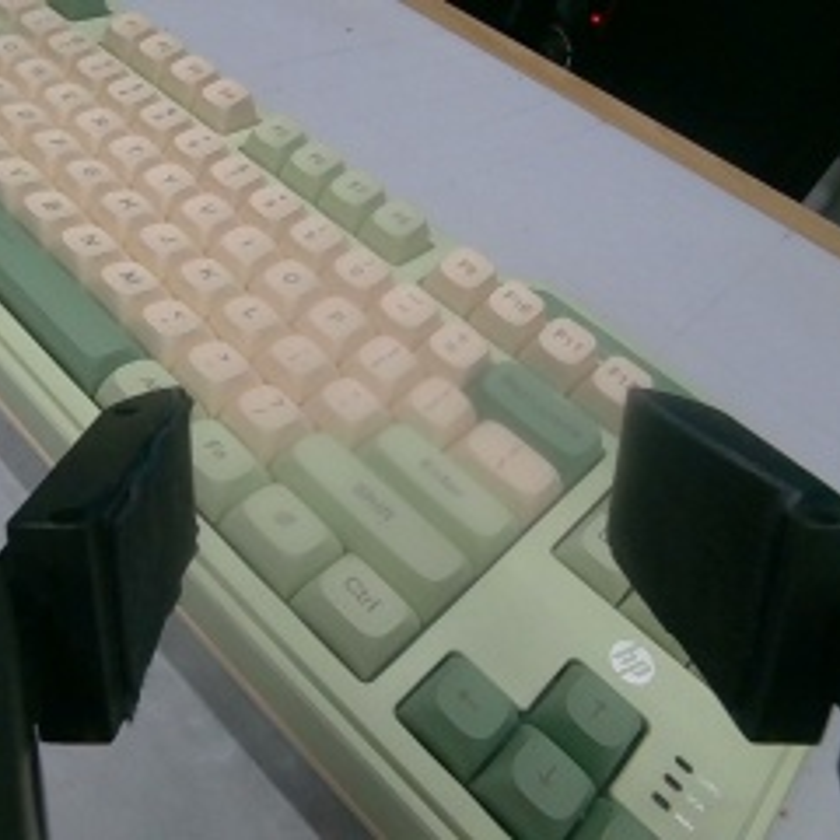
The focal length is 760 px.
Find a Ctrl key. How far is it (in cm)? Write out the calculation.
Position in the image: (348, 603)
Edges: (319, 578), (393, 652)
Size in pixels = sqrt((393 - 319)^2 + (652 - 578)^2) = 105 px
Actual size ≈ 2.1 cm
Depth = focal length * actual size / size in pixels = 760 * 2.1 / 105 = 15.2 cm
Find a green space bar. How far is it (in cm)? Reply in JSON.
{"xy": [29, 281], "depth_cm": 19.7}
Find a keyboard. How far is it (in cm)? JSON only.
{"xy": [131, 236], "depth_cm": 22.2}
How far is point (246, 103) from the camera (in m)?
0.273
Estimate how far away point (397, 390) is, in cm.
20.0
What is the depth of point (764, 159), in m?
1.528
